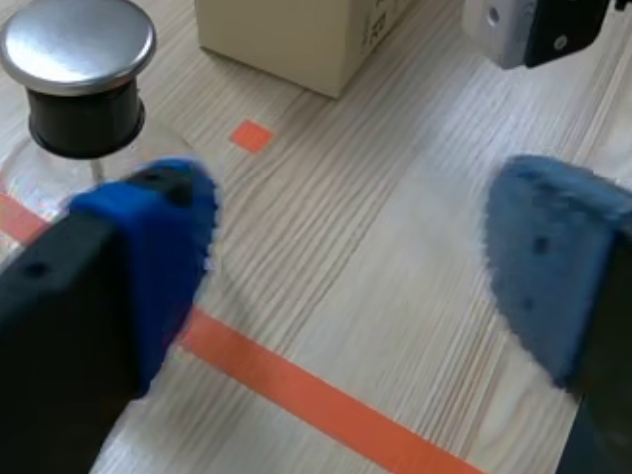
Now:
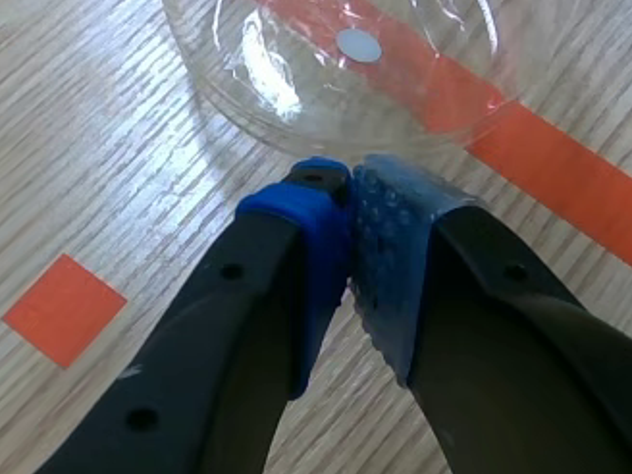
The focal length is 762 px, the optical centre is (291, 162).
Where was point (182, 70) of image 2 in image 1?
hidden
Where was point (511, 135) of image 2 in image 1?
[206, 335]
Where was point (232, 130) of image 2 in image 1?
hidden
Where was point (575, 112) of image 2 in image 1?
[241, 317]
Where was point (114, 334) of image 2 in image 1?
out of view
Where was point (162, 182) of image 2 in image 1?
hidden
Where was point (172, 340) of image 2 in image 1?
on the gripper
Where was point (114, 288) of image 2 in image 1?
out of view
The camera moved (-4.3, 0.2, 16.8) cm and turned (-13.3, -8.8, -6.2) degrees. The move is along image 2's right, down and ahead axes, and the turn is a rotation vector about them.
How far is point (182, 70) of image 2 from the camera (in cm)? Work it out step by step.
In image 1: hidden, so can't triangulate
Depth by eye ≈ 19.7 cm
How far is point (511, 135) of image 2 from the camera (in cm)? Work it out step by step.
In image 1: (206, 335)
Lens distortion: small
Corrected for the turn = (206, 335) rotated by (13.3, 8.8, 6.2) degrees = (316, 151)
Shift in x = 316 - 511 = -195 px
Pixels from centre = 316 - 291 = 25 px
Depth = (focal length · move right - pixels from centre · move ahead) / shift = (762 · (-4.3) - 25 · 16.8) / (-195) = (-3276.6 - 420) / (-195) = -3696.6 / (-195) = 19.0 cm
